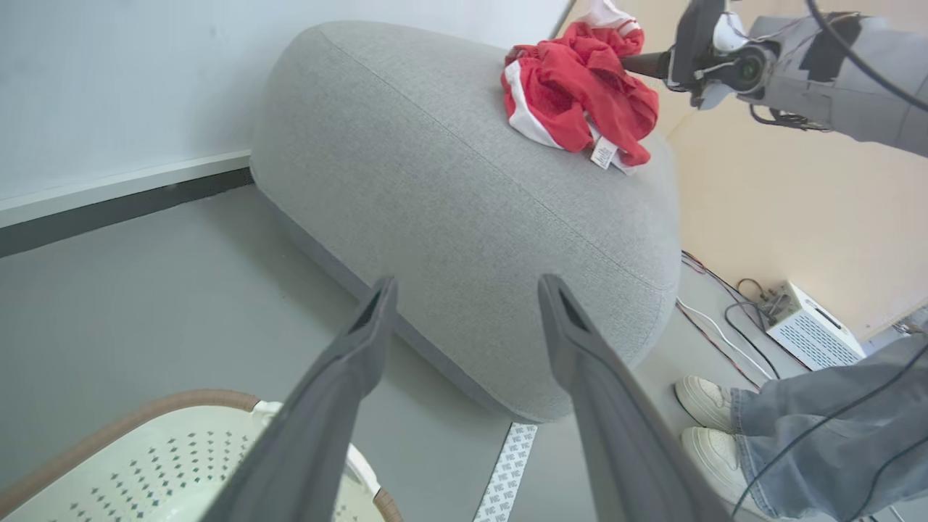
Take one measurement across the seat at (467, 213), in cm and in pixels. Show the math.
True size ≈ 52.9 cm
Edges: (263, 106), (668, 319)
Apparent size = √((668 - 263)² + (319 - 106)²) = 458 px
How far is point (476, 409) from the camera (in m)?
0.534
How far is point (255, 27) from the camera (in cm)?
44.5
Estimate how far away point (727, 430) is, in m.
0.705
